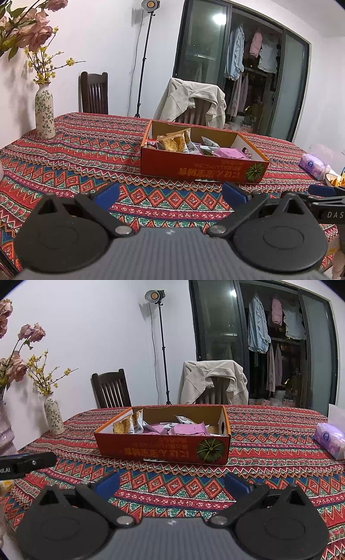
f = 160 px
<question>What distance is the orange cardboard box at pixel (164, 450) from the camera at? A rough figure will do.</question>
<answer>14 inches</answer>
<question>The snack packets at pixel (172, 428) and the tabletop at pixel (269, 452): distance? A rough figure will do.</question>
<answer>10 inches</answer>
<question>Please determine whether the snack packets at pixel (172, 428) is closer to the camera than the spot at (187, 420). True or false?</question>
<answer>true</answer>
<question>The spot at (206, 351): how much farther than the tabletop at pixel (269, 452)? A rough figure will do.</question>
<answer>59 inches</answer>
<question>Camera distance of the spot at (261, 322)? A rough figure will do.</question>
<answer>70 inches</answer>
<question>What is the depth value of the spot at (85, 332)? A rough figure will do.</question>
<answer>31 inches</answer>
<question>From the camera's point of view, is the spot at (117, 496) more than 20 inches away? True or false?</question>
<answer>false</answer>
